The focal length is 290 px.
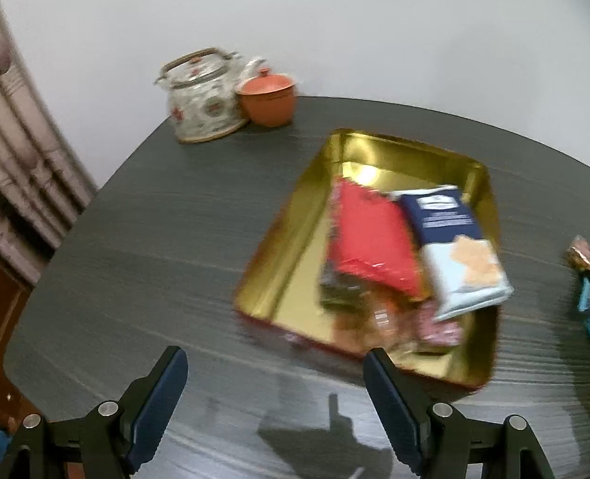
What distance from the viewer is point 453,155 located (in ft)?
0.871

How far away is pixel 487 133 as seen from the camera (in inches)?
15.38

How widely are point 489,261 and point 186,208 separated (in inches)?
11.90

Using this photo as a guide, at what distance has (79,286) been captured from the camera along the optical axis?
25.6cm

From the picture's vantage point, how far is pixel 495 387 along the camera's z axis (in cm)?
16.2

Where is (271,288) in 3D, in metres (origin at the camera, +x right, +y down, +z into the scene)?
(-0.019, 0.039, 0.231)

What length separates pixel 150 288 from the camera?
0.811ft

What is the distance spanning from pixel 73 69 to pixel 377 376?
84.6 cm

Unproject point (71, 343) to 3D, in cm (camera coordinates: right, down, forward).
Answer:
(-22.5, 9.9, 21.1)

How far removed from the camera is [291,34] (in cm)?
39.6

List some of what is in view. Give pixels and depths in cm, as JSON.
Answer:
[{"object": "orange lidded cup", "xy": [268, 96], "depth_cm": 35.8}, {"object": "red packet", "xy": [371, 232], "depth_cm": 18.5}, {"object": "patterned teapot", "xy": [203, 96], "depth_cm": 36.3}]

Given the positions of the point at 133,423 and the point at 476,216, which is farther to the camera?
the point at 476,216

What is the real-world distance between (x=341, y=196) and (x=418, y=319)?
0.103 m

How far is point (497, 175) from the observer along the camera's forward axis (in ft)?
1.043

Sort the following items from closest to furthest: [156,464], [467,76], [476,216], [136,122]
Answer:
1. [156,464]
2. [476,216]
3. [467,76]
4. [136,122]

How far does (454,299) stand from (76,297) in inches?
13.84

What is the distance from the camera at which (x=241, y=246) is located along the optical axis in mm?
269

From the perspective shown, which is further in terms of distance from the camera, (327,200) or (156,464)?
(327,200)
